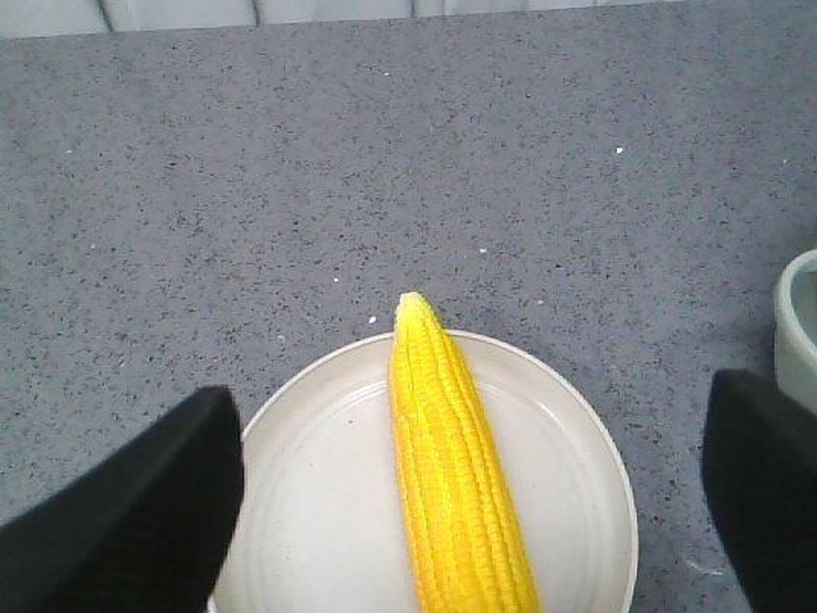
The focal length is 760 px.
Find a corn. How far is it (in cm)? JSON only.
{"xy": [474, 575], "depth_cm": 31.0}
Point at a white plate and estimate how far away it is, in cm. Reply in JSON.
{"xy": [316, 567], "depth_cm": 35.1}
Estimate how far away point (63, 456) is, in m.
0.39
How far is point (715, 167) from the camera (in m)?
0.53
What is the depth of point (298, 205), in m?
0.51
